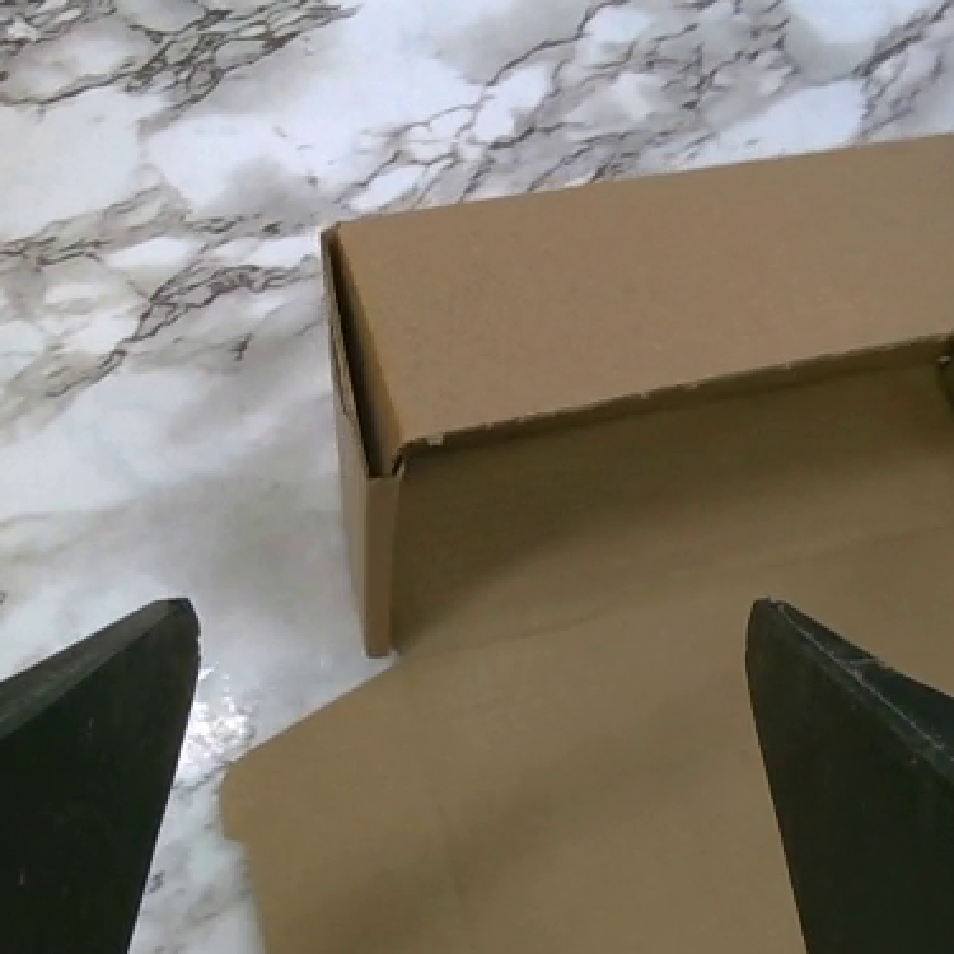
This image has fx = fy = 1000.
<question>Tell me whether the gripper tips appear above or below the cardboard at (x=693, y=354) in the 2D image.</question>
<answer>Below</answer>
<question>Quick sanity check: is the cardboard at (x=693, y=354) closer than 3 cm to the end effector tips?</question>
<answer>Nope</answer>
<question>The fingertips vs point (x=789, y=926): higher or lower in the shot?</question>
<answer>Higher</answer>
